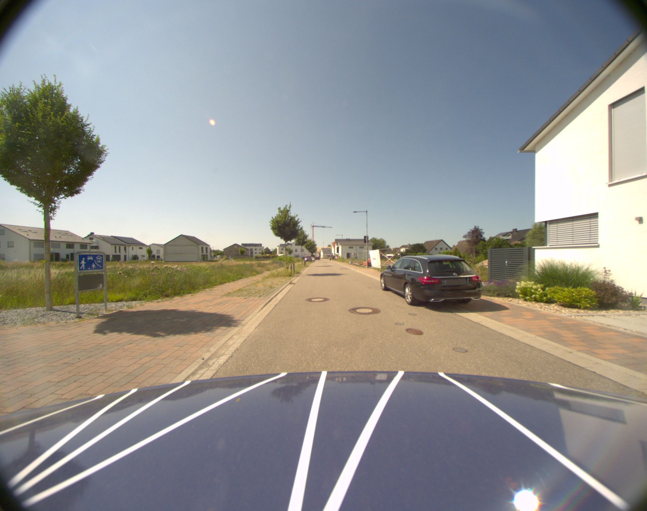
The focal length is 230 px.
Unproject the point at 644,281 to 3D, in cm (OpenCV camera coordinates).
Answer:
(810, 58, 575)

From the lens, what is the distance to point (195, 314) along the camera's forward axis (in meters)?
6.51

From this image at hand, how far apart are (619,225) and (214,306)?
12.1 meters

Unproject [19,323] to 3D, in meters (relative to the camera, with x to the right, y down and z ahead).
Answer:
(-7.27, 1.56, 5.41)

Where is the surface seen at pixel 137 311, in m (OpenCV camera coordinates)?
(-5.45, 1.54, 6.60)

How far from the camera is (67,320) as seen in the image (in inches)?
225

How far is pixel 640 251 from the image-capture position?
19.1 ft

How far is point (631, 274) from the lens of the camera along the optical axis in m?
5.99

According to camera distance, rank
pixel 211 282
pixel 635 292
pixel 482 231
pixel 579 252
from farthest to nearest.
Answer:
pixel 482 231
pixel 211 282
pixel 579 252
pixel 635 292

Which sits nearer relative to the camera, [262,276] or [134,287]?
[134,287]

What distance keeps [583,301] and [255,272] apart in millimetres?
17941

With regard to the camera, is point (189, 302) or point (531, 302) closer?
point (531, 302)

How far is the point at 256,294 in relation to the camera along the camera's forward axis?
980 centimetres

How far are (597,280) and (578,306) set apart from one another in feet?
6.82

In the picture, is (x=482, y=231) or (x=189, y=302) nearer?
(x=189, y=302)

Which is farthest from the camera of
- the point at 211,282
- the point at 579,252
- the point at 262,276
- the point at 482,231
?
the point at 482,231

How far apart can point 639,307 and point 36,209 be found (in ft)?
51.5

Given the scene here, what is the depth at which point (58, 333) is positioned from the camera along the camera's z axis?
4.79 meters

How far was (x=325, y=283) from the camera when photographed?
13302 mm

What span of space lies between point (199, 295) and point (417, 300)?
8257 millimetres

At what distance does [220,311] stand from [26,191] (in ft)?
18.0

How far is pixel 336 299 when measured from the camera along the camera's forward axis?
8.51 m

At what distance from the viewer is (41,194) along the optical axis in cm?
573
